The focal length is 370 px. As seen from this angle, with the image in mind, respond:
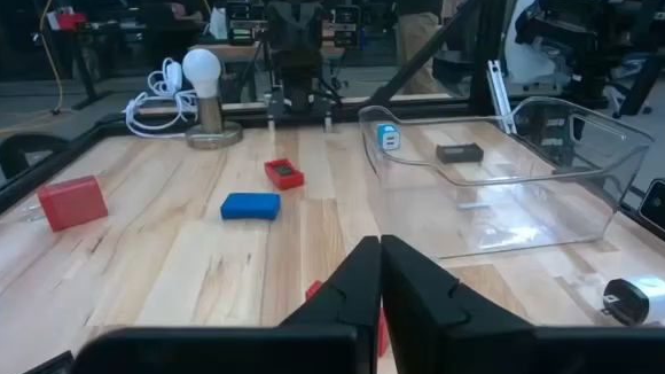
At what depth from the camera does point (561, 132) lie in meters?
0.446

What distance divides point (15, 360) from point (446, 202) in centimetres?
35.5

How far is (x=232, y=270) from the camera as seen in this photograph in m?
0.353

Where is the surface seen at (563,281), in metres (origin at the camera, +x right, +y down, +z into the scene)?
(0.204, 0.084, 0.317)

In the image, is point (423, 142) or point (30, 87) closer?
point (423, 142)

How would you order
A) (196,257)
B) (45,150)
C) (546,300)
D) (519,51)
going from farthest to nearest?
(519,51) > (45,150) > (196,257) > (546,300)

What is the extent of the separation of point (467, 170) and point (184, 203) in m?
0.385

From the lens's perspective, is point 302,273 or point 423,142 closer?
point 302,273

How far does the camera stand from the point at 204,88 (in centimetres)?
62.2

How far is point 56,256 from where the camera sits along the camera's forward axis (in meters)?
0.384

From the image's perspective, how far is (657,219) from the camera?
14.22 inches

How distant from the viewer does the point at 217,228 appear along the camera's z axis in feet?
1.368

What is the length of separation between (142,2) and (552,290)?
15.767ft

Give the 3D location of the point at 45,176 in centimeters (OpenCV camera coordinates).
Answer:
(-41.4, -1.6, 55.0)

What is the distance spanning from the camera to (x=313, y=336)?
0.034 m

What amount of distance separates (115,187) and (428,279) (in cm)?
54.6

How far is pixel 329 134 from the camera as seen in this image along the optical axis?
676mm

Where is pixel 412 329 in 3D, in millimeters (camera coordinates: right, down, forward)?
(16, 28, 72)

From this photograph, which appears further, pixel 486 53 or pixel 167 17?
pixel 167 17

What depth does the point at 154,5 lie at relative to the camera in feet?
12.797

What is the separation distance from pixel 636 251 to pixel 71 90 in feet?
19.050

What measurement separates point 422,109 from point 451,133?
4.25 inches

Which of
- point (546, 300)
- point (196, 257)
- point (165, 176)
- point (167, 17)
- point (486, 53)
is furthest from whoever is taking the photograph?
point (167, 17)
